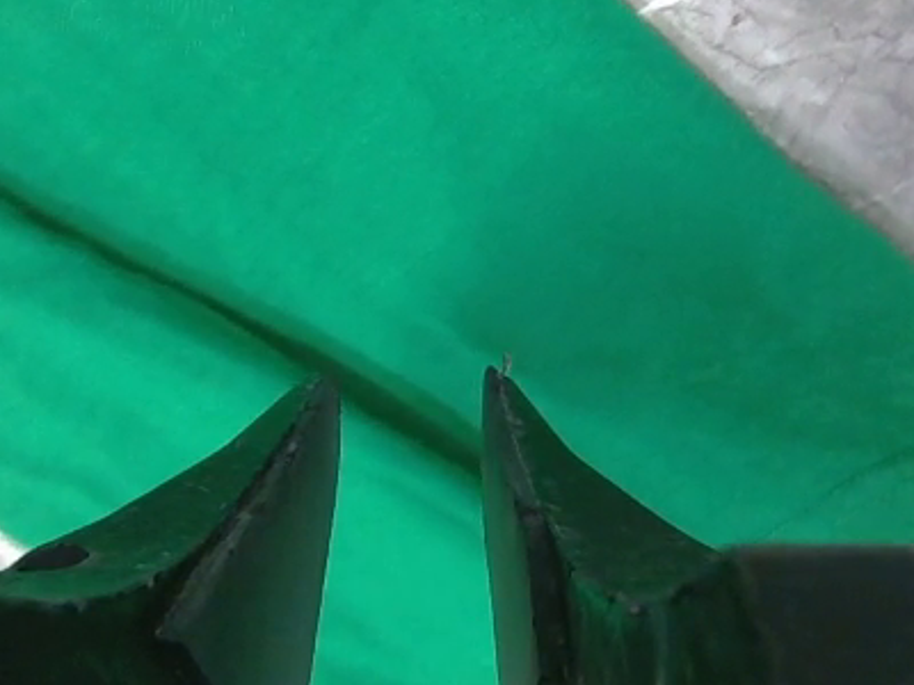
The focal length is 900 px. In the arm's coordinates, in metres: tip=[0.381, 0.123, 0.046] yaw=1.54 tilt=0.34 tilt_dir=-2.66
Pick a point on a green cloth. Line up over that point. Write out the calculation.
Green cloth: at (138, 87)
Going straight down, the gripper lands at: (440, 293)
Error right in the picture ≈ -0.055 m
Error up in the picture ≈ 0.038 m
Picture right, in the arm's axes = (cos(yaw), sin(yaw)) = (cos(1.54), sin(1.54)) = (0.031, 1.000)
Picture up, in the arm's axes = (-sin(yaw), cos(yaw)) = (-1.000, 0.031)
Move = error right · picture right + error up · picture up = -0.055 · (0.031, 1.000) + 0.038 · (-1.000, 0.031) = (-0.040, -0.054) m
Goal = tip + move = (0.381, 0.123) + (-0.040, -0.054) = (0.341, 0.069) m
Length of the move = √((-0.040)² + (-0.054)²) = 0.067 m
Lined up before the move (within 0.02 m)? 0.067 ≥ 0.02, so no
